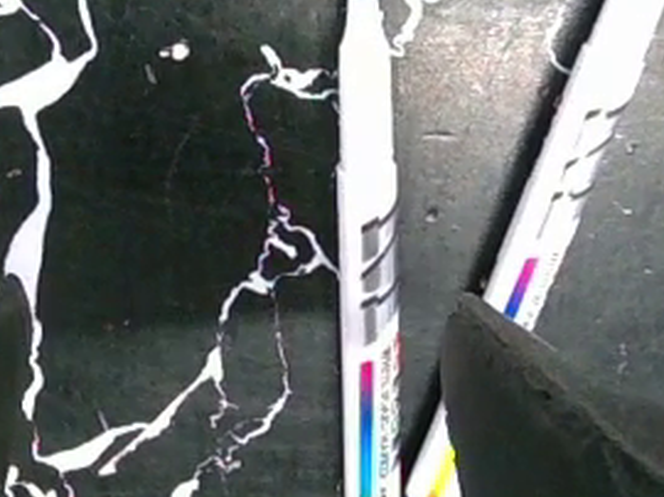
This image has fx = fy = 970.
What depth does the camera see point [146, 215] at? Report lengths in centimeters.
16.5
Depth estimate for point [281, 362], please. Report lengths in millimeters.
183
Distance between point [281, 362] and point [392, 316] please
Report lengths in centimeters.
2.4
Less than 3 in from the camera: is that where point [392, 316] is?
no
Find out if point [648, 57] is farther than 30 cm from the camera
no
